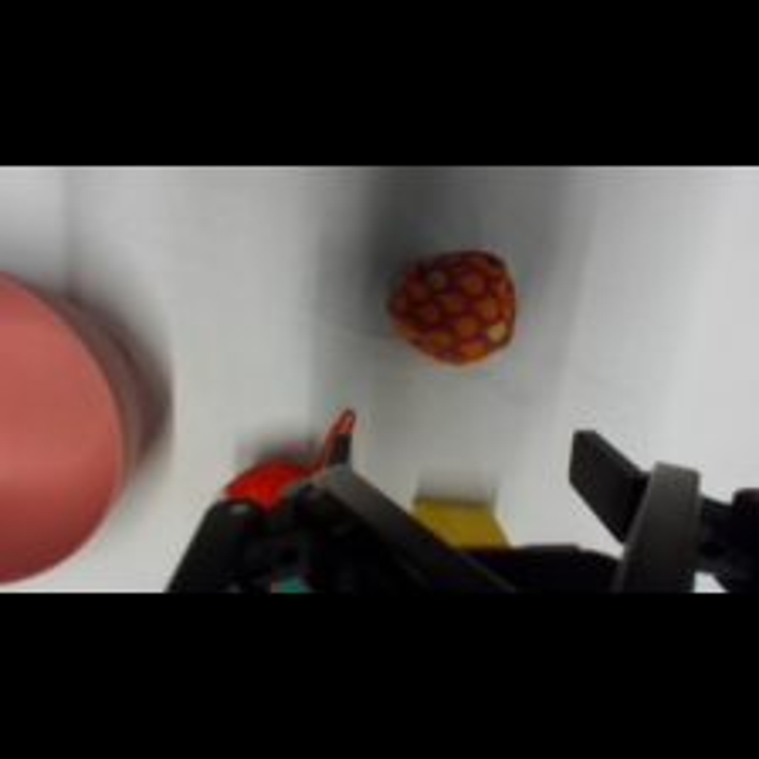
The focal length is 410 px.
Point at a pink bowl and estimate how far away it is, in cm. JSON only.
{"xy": [69, 421], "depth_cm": 26.2}
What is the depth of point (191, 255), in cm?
24.4
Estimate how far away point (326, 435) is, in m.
0.271
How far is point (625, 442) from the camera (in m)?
0.282
